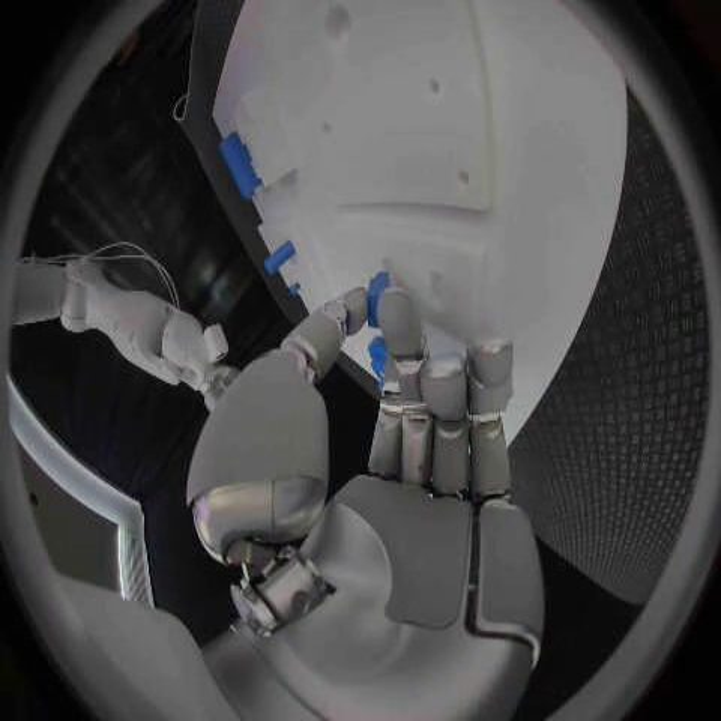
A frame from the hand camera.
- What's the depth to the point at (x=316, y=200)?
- 15.4 cm
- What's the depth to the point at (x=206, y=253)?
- 52.8 cm
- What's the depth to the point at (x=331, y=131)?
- 9.1 cm
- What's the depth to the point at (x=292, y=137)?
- 11.9 cm
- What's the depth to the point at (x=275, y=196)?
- 19.8 cm
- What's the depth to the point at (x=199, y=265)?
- 53.4 cm
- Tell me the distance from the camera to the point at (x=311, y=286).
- 25.2 cm
